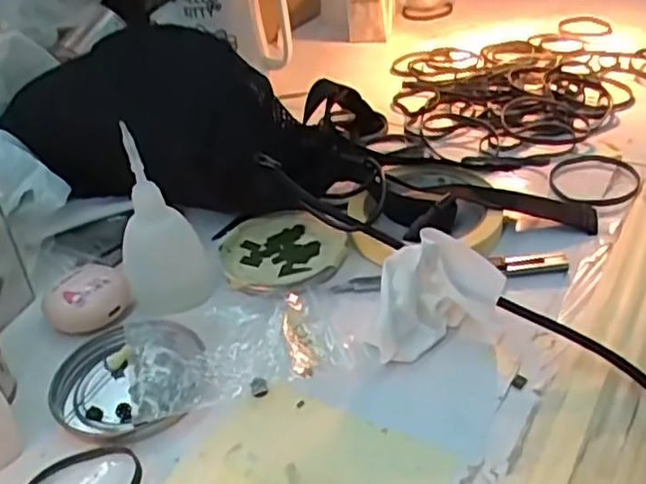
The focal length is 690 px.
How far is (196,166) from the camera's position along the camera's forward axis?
18.79 inches

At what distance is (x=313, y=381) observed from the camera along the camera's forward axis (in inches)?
13.78

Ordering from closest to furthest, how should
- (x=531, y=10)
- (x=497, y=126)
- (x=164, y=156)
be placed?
(x=164, y=156)
(x=497, y=126)
(x=531, y=10)

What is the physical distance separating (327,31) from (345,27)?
0.177ft

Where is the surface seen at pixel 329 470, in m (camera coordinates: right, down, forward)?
(0.003, 0.103, 0.313)

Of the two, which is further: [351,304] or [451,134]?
[451,134]

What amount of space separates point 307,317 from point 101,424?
120 mm

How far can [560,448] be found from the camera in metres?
0.304

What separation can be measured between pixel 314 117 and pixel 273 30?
0.414 feet

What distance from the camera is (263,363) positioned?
355 mm

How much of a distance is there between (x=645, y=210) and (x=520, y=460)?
0.212m

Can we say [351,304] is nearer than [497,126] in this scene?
Yes

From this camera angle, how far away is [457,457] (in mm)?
314

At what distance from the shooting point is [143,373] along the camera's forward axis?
0.368m

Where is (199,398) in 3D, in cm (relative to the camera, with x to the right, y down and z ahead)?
(-6.1, 7.7, 34.1)

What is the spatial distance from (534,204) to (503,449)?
0.618 ft

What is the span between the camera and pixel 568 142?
0.525 metres

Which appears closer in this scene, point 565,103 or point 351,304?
point 351,304

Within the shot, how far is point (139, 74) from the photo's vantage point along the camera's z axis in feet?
1.616

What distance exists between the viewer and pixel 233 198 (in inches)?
18.88

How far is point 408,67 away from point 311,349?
0.389m

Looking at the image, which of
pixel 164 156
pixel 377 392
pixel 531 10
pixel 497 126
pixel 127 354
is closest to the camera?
pixel 377 392

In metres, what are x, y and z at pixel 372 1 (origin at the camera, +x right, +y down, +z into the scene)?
(0.051, -0.252, 0.723)
